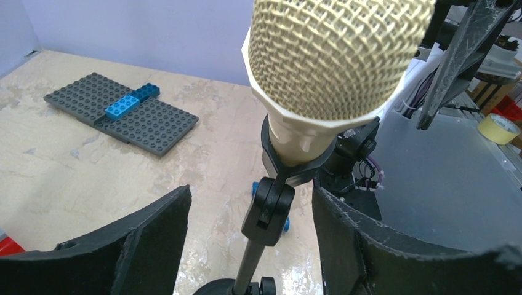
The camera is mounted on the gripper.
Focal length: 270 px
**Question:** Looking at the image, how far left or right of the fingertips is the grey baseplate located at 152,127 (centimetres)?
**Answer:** 22 centimetres left

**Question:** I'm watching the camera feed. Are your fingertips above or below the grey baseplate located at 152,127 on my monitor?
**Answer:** below

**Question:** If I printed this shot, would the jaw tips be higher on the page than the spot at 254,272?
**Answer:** yep

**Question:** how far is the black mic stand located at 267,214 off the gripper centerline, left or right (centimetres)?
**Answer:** 1 centimetre right

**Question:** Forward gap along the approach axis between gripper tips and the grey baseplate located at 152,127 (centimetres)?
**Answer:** 31 centimetres

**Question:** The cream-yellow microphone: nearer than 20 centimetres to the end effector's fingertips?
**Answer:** yep

